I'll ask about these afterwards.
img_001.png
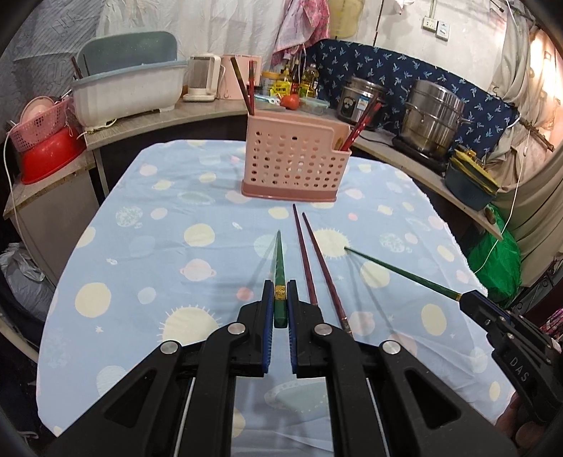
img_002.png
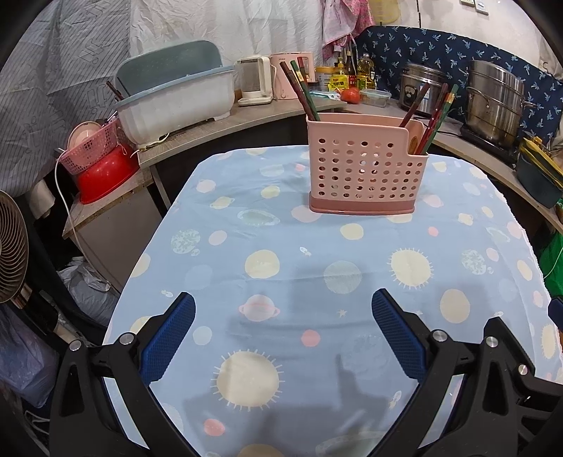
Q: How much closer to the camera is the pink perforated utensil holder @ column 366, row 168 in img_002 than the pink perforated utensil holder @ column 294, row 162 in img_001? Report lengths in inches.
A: 3.2 inches
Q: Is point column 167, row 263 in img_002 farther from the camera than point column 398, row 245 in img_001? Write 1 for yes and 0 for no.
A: 0
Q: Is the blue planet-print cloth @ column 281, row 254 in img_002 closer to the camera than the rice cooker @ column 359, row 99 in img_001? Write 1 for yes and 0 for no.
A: 1
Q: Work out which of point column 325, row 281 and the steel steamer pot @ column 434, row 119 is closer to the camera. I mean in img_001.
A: Point column 325, row 281
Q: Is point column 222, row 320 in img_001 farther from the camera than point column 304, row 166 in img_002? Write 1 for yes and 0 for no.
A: 0
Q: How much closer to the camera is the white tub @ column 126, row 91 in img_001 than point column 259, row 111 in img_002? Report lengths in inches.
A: 10.1 inches
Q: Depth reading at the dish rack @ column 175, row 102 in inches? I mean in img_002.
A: 20.1 inches
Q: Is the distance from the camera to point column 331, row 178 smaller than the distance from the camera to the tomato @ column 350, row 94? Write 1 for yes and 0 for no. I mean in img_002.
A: 1
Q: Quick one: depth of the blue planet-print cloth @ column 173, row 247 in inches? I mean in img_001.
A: 11.0 inches
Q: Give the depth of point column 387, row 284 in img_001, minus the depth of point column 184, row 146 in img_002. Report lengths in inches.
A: -8.8 inches
